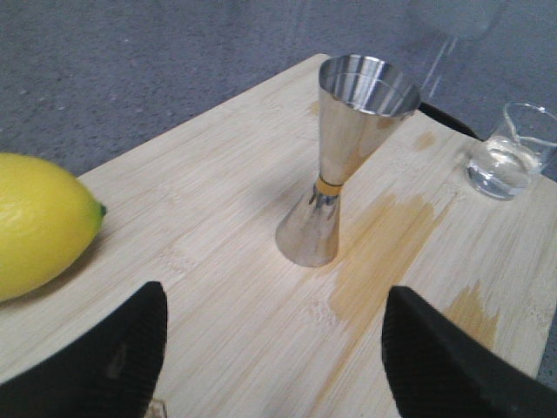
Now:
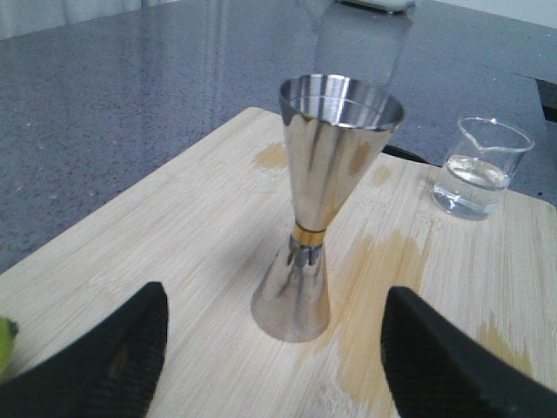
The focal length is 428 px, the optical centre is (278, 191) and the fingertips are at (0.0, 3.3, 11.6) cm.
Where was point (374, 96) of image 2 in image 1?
[401, 81]
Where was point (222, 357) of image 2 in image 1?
[245, 263]
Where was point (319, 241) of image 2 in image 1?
[336, 193]
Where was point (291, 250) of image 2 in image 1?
[312, 195]
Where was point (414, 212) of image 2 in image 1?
[443, 182]
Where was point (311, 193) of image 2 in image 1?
[332, 156]
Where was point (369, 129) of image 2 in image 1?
[385, 116]
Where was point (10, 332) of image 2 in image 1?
[102, 212]
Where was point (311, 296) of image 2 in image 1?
[322, 234]
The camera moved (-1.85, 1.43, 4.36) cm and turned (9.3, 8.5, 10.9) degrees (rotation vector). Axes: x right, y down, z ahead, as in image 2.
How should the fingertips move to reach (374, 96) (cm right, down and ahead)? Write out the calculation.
Match in image 1: (401, 81)
Lens distortion: small
Without the rotation = (401, 81) rotated by (-9.3, -8.5, -10.9) degrees = (317, 140)
Disparity in x = 317 − 374 = -57 px
Pixels from centre = 317 − 278 = 39 px
Depth = (focal length × move right − pixels from centre × move ahead) / disparity = (428 × (-1.85) − 39 × 4.36) / (-57) = (-791.8 − 170.04) / (-57) = -961.84 / (-57) = 16.9 cm
Right of the camera = (x − centre x) × depth / focal length = (374 − 278) × 16.9 / 428 = 3.8 cm
Down from the camera = (y − centre y) × depth / focal length = (96 − 191) × 16.9 / 428 = -3.8 cm
From the fingertips = (right, down, depth) − fingertips = (3.8, -3.8, 16.9) − (0.0, 3.3, 11.6) = (3.8, -7.1, 5.3) cm
Would the fingertips close on that exact spot? no
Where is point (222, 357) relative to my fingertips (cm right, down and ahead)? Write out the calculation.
Match in image 1: (245, 263)
Lens distortion: small
Without the rotation = (245, 263) rotated by (-9.3, -8.5, -10.9) degrees = (199, 351)
Disparity in x = 199 − 222 = -23 px
Pixels from centre = 199 − 278 = -79 px
Depth = (focal length × move right − pixels from centre × move ahead) / disparity = (428 × (-1.85) − (-79) × 4.36) / (-23) = (-791.8 − (-344.44)) / (-23) = -447.36 / (-23) = 19.5 cm
Right of the camera = (x − centre x) × depth / focal length = (222 − 278) × 19.5 / 428 = -2.6 cm
Down from the camera = (y − centre y) × depth / focal length = (357 − 191) × 19.5 / 428 = 7.6 cm
From the fingertips = (right, down, depth) − fingertips = (-2.6, 7.6, 19.5) − (0.0, 3.3, 11.6) = (-2.6, 4.3, 7.9) cm
Would the fingertips close on that exact spot? no
